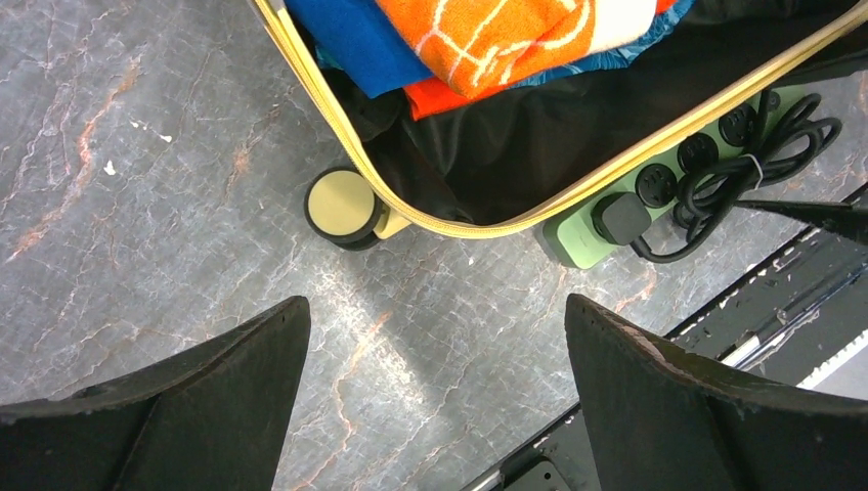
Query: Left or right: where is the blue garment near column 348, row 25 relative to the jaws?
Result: Left.
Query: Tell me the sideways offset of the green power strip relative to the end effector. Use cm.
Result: 11.5 cm to the right.
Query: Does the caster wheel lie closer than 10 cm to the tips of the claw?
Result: No.
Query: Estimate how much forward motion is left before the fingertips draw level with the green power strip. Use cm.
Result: 14.4 cm.
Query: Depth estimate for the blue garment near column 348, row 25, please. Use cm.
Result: 27.6 cm.
